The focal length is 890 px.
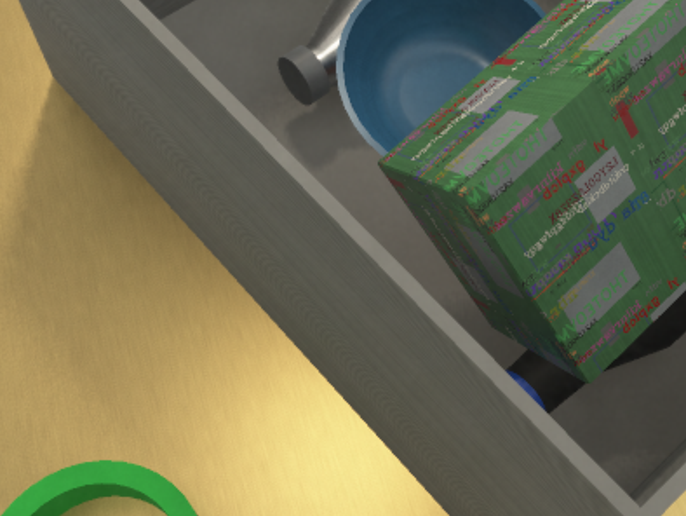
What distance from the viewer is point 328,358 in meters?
0.42

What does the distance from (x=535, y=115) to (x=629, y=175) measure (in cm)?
4.1

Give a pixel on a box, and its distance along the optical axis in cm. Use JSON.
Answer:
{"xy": [641, 126], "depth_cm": 29.9}

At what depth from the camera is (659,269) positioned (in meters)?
0.32

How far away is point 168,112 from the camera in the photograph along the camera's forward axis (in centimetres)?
38.9

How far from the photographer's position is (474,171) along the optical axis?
28.8 cm

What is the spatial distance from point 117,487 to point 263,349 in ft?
0.32

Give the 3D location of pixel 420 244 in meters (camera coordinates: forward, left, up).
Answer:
(0.488, -0.043, 0.007)

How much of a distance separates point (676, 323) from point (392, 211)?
0.545 ft

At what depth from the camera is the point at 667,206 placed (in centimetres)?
31.3

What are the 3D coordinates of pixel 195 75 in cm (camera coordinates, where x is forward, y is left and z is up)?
(33.0, 5.3, 6.5)

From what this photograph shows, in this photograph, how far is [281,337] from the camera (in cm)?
46.6

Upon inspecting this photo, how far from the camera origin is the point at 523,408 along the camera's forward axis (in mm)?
269

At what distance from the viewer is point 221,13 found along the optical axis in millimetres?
567
